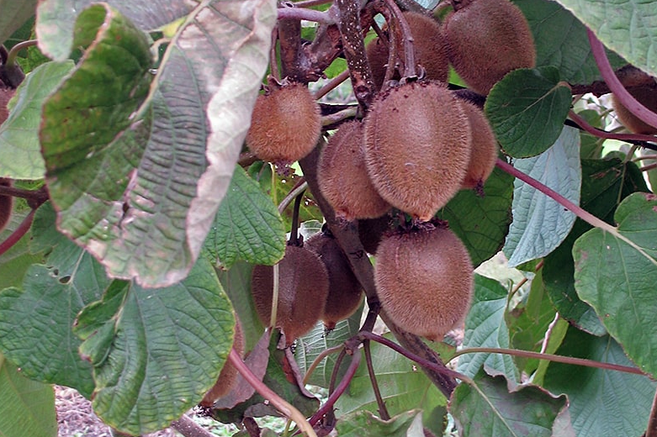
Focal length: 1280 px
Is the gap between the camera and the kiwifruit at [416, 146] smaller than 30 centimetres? no
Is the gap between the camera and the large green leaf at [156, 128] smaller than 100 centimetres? yes
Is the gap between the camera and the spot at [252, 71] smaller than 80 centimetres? yes
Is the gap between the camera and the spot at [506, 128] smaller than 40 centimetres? no
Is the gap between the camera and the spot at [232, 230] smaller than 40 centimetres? no
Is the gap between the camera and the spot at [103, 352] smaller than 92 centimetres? yes
